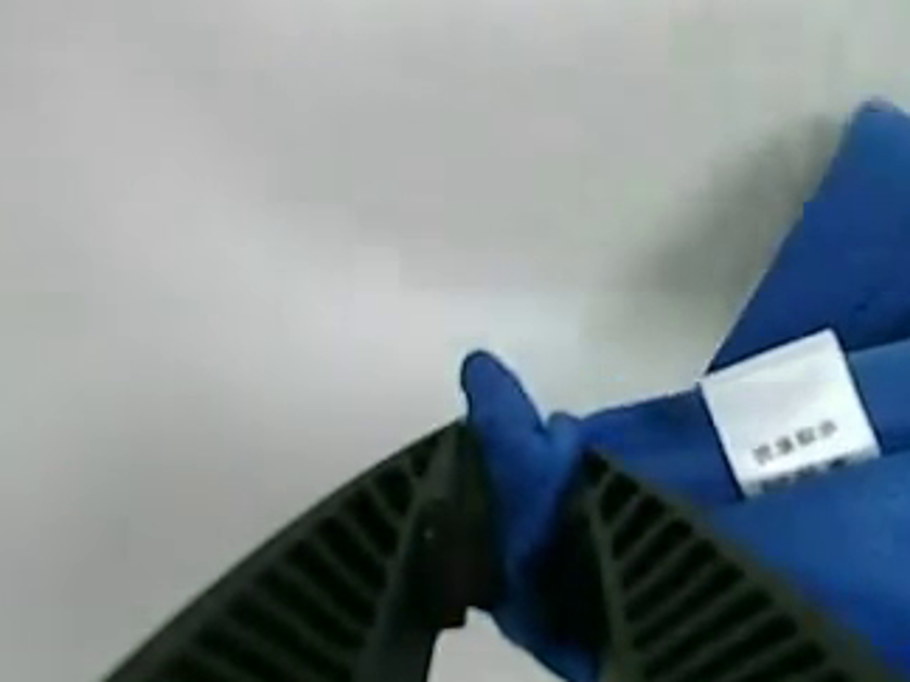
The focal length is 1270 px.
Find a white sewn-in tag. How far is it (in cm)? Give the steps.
Pixel: (790, 413)
Opposite edges: (721, 441), (857, 389)
Apparent size = √((857 − 721)² + (441 − 389)²) = 146 px
Actual size ≈ 1.7 cm
Depth = focal length × actual size ÷ apparent size = 1270 × 1.7 ÷ 146 = 14.8 cm
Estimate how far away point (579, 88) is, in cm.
19.6
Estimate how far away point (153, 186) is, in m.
0.21
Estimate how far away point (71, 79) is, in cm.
20.5
